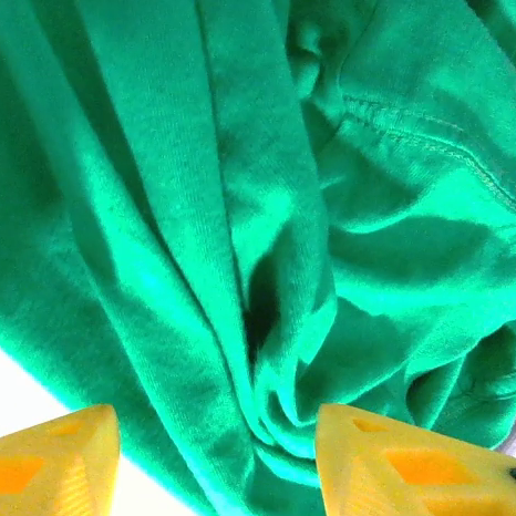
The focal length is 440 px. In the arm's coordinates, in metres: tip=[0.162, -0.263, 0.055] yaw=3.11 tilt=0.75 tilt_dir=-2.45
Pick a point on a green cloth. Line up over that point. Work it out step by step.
Green cloth: at (365, 240)
Where the gripper would land: (160, 399)
Offset right in the picture ≈ 0.063 m
Offset up in the picture ≈ 0.042 m
Picture right, in the arm's axes = (cos(yaw), sin(yaw)) = (cos(3.11), sin(3.11)) = (-1.000, 0.032)
Picture up, in the arm's axes = (-sin(yaw), cos(yaw)) = (-0.032, -1.000)
Move = offset right × picture right + offset up × picture up = 0.063 × (-1.000, 0.032) + 0.042 × (-0.032, -1.000) = (-0.064, -0.040) m
New position = tip + move = (0.162, -0.263) + (-0.064, -0.040) = (0.098, -0.303) m
Distance to move = √((-0.064)² + (-0.040)²) = 0.075 m
Lined up before the move (within 0.02 m)? 0.075 ≥ 0.02, so no
